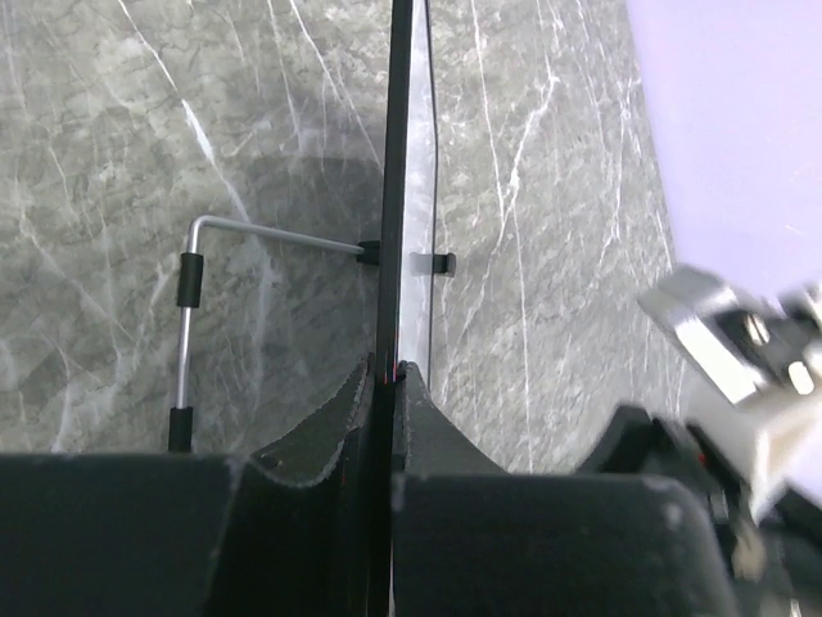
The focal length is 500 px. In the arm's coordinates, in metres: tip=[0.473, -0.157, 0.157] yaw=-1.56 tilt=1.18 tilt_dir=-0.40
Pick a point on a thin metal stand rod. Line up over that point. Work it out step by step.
Thin metal stand rod: at (184, 352)
Spot straight below the gripper: (203, 370)
Gap right in the image ≈ -0.010 m
Gap up in the image ≈ 0.009 m
Image right, in the arm's axes = (cos(yaw), sin(yaw)) = (cos(-1.56), sin(-1.56)) = (0.011, -1.000)
Image up, in the arm's axes = (-sin(yaw), cos(yaw)) = (1.000, 0.011)
Move = gap right · image right + gap up · image up = -0.010 · (0.011, -1.000) + 0.009 · (1.000, 0.011) = (0.009, 0.010) m
Goal = tip + move = (0.473, -0.157) + (0.009, 0.010) = (0.482, -0.147) m
Length of the move = √(0.009² + 0.010²) = 0.013 m
Lined up before moving (within 0.02 m)? 0.013 < 0.02, so yes
